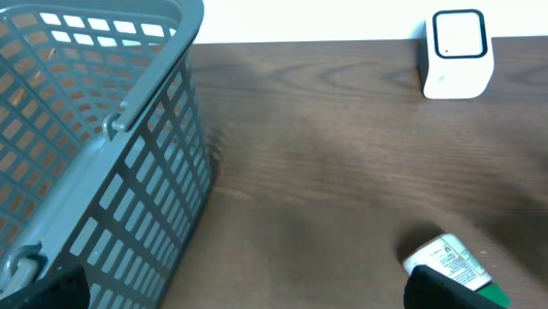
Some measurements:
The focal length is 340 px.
Is the bottle less than 70 cm away from the gripper tips or not?
Options: No | Yes
Yes

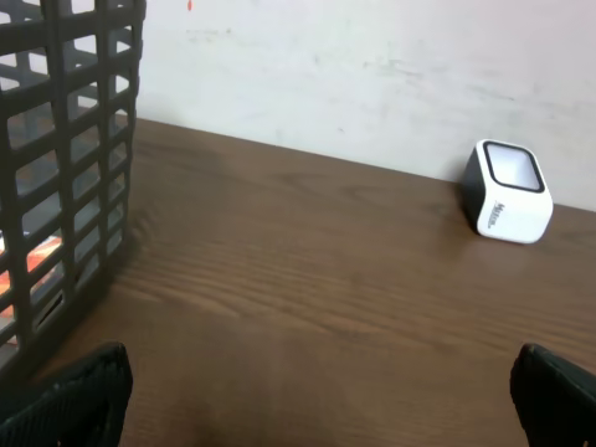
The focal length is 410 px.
Is the basket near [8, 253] less than 10 cm away from the gripper tips or not?
Options: No | Yes
No

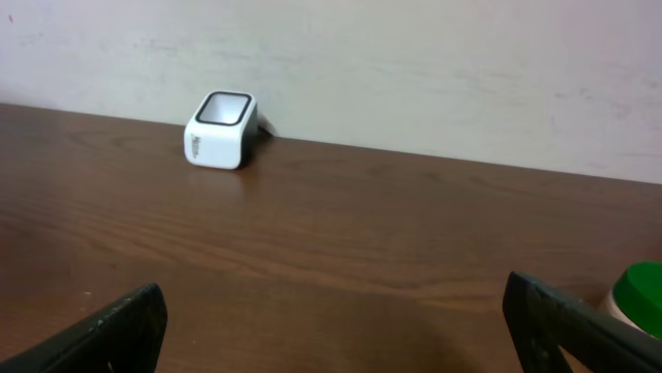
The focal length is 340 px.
Is the small white scanner less than 20 cm away from the gripper tips or not?
Options: Yes | No
No

